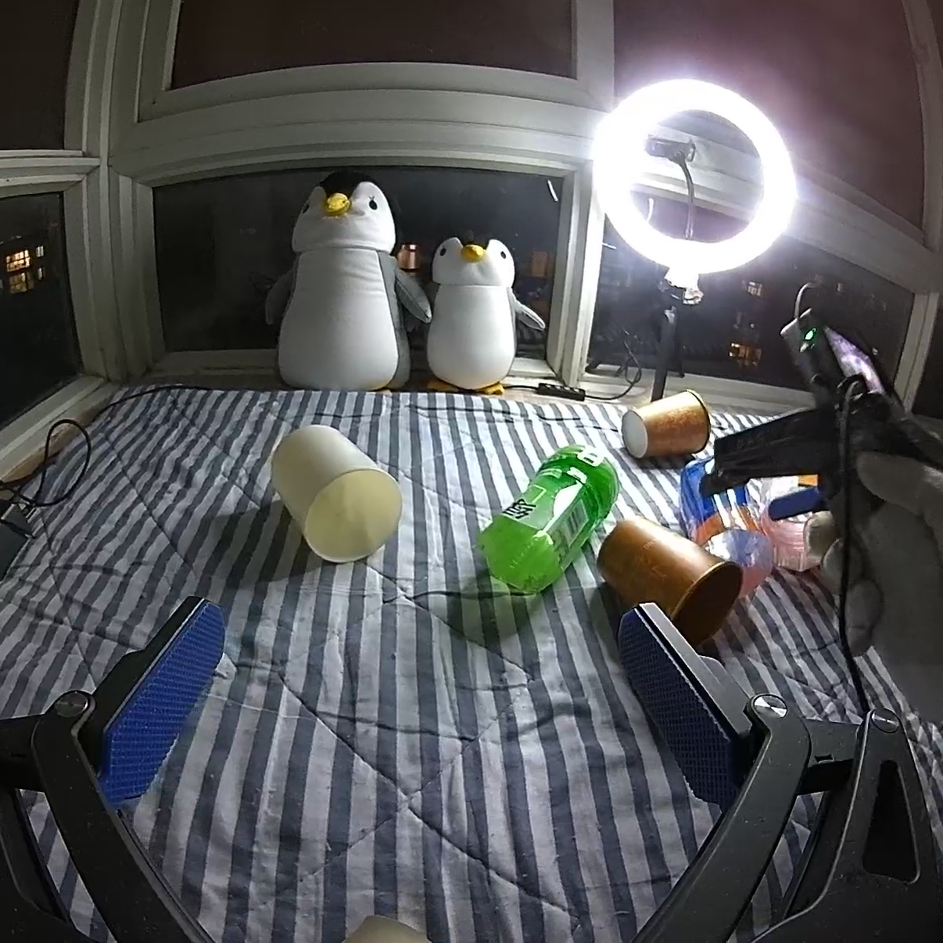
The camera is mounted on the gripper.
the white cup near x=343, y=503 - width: 6.7 cm
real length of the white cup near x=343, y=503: 11.3 cm
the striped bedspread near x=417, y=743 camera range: 21.9 cm
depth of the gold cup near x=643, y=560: 27.9 cm
